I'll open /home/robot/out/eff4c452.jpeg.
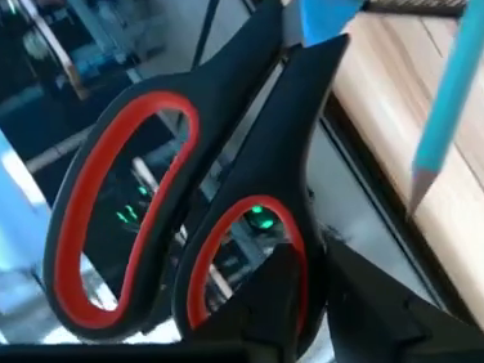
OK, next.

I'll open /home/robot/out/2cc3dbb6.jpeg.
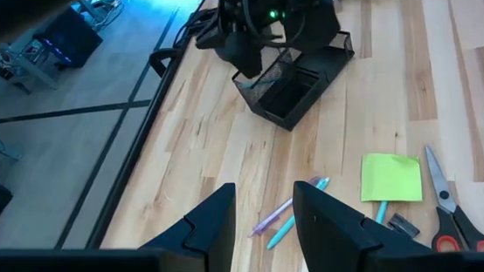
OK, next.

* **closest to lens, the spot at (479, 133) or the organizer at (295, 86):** the spot at (479, 133)
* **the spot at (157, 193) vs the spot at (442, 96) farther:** the spot at (157, 193)
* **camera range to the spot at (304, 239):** 0.09 meters
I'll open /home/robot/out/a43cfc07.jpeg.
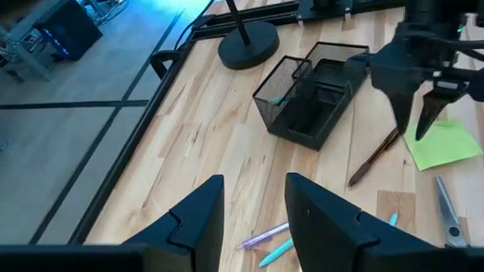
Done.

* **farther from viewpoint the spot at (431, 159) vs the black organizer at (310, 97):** the black organizer at (310, 97)
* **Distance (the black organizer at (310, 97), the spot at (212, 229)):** 0.51 meters
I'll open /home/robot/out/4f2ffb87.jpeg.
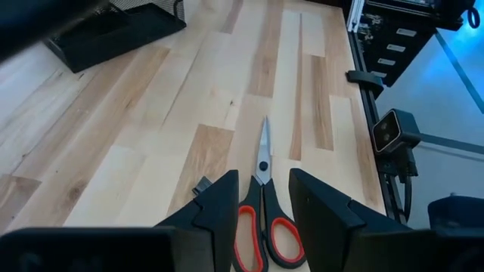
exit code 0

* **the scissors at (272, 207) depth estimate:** 0.26 meters
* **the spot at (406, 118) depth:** 0.30 meters
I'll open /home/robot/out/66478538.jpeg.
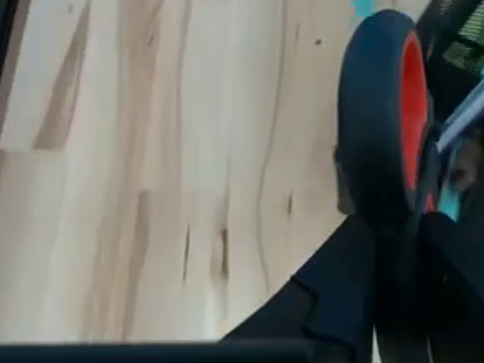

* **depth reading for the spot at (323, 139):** 0.30 meters
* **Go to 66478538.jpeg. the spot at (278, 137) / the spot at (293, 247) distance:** 0.06 meters
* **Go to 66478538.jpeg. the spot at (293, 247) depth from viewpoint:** 0.29 meters
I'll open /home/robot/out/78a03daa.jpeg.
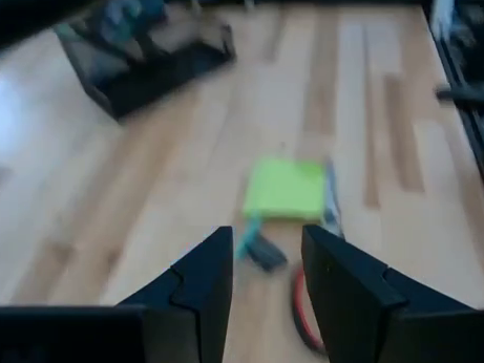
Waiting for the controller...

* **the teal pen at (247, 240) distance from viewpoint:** 0.30 meters
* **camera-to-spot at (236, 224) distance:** 0.32 meters
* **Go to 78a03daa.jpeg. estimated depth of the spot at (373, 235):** 0.30 meters
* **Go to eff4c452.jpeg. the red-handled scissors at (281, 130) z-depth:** 0.11 meters
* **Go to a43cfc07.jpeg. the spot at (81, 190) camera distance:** 1.90 meters
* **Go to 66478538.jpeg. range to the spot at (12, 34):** 0.36 meters
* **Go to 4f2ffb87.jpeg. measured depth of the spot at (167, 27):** 0.44 meters
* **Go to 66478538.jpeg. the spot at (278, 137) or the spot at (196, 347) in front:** the spot at (196, 347)
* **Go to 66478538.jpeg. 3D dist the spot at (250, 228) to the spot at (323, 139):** 0.06 meters
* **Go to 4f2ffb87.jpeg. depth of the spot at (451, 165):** 1.49 meters
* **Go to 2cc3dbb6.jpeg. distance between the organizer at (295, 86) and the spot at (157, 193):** 0.35 meters
